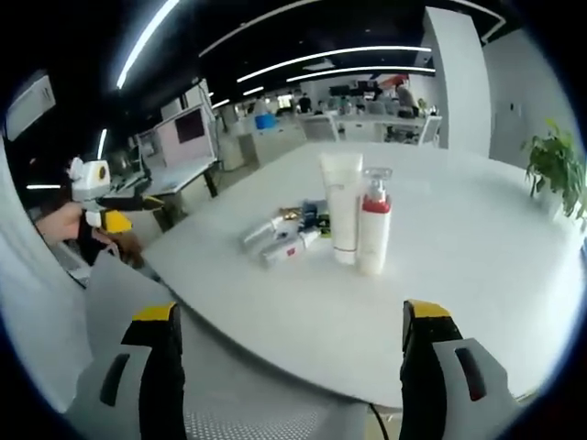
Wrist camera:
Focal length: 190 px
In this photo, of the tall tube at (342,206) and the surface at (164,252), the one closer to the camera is the tall tube at (342,206).
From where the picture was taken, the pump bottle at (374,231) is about 244 mm away.
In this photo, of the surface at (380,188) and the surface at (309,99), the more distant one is the surface at (309,99).
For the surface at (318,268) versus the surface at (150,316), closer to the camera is the surface at (150,316).
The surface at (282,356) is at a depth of 207 mm.
